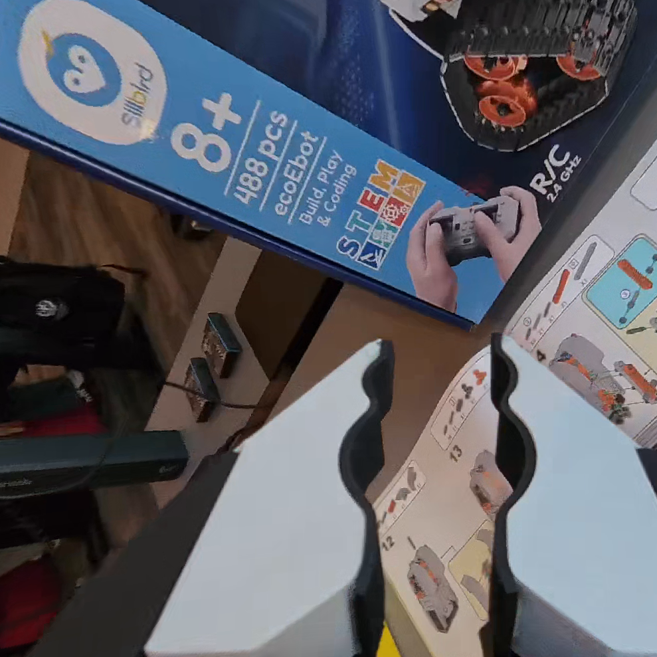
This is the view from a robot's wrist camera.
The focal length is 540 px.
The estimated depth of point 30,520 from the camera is 286 cm.
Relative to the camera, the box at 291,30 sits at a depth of 22 cm.
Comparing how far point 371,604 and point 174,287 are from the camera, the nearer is point 371,604.
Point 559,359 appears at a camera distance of 26 cm.
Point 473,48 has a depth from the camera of 22 cm.
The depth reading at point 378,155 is 24 cm.
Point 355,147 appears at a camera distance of 24 cm.
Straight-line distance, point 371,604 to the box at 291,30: 21 cm.
